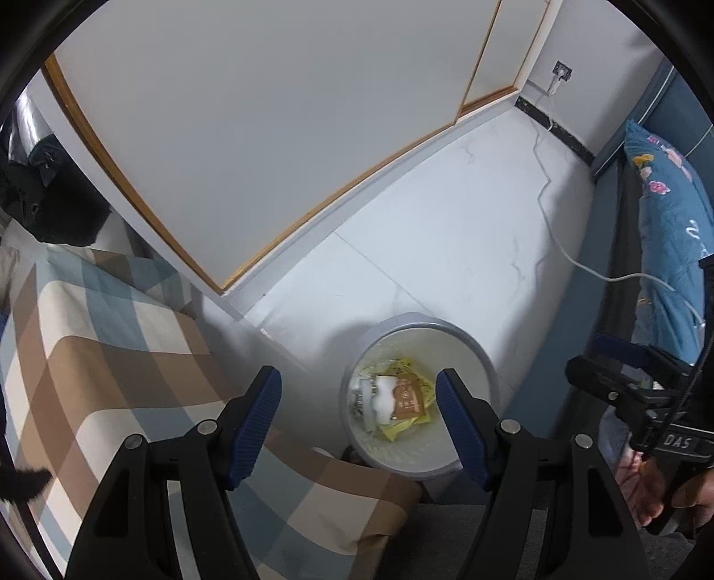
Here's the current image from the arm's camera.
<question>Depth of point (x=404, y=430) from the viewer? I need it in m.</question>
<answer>0.464 m or so.</answer>
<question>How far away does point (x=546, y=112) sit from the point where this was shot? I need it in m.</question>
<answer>0.874 m from the camera.</answer>
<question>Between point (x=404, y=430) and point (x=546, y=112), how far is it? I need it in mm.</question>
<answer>They're about 1538 mm apart.</answer>
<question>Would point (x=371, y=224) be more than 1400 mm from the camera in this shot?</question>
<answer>No.</answer>
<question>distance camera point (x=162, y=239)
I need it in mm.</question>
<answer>Maybe 256 mm.</answer>
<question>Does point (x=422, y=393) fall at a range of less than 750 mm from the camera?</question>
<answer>Yes.</answer>
